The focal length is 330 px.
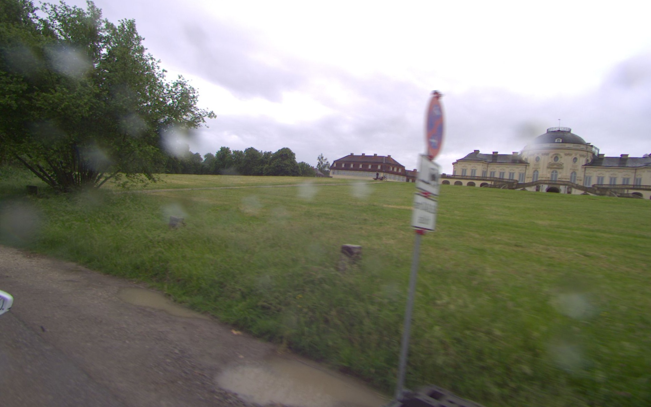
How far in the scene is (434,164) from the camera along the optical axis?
340 centimetres

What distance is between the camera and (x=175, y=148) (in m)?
14.4

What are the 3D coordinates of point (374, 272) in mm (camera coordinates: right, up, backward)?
(770, -936, -5408)

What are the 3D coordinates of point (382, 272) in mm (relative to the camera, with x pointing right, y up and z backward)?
(897, -930, -5360)

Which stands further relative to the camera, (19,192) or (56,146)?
(19,192)

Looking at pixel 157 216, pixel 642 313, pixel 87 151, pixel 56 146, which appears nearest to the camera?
pixel 642 313

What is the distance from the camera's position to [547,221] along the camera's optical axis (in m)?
14.1

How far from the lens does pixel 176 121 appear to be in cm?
1248

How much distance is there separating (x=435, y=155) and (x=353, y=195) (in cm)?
1954

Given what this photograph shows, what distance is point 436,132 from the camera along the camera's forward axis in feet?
11.0

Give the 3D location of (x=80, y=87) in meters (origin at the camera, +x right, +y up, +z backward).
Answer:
(-7.24, 3.54, -9.83)

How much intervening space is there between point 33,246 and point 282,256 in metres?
6.42

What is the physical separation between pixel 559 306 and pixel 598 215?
54.6ft

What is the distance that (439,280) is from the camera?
541 cm

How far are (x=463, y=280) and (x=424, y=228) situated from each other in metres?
2.57

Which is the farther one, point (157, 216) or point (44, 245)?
point (157, 216)

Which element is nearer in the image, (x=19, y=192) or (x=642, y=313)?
(x=642, y=313)

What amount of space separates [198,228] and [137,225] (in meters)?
1.52

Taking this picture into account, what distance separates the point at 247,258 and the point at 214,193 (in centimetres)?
1396

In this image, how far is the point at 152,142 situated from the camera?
42.2 feet

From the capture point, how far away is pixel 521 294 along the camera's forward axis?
447 centimetres

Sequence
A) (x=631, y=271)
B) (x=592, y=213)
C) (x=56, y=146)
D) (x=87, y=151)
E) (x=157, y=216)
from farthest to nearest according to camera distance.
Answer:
(x=592, y=213), (x=87, y=151), (x=56, y=146), (x=157, y=216), (x=631, y=271)

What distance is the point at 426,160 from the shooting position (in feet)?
10.6
